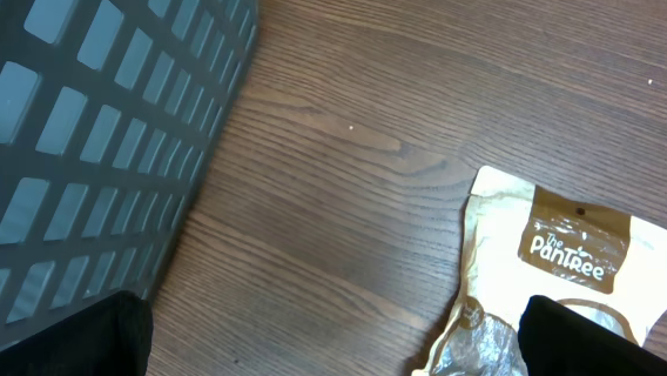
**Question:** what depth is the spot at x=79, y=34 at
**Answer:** 0.137 meters.

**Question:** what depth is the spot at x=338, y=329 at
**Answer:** 0.308 meters.

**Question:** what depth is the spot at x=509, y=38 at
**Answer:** 0.319 meters.

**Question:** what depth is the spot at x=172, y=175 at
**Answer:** 0.250 meters.

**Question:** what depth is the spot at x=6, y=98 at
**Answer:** 0.119 meters.

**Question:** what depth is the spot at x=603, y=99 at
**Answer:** 0.306 meters.

